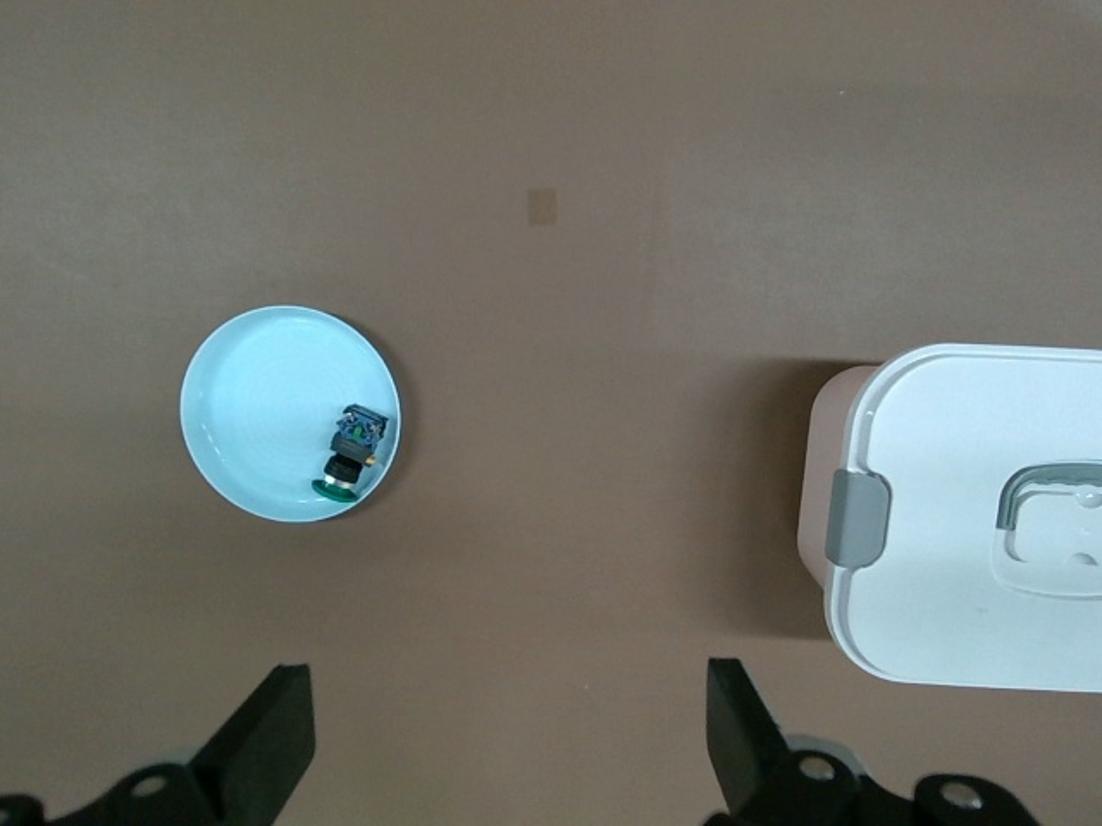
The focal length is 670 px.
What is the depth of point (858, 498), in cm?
44.1
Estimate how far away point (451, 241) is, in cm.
56.1
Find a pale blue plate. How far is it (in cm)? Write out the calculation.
Location: (272, 377)
Endpoints: (181, 414), (400, 414)
Apparent size = 400 - 181 = 219 px
Physical size ≈ 18.4 cm
Depth = focal length * physical size / apparent size = 670 * 18.4 / 219 = 56.3 cm
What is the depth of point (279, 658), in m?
0.61
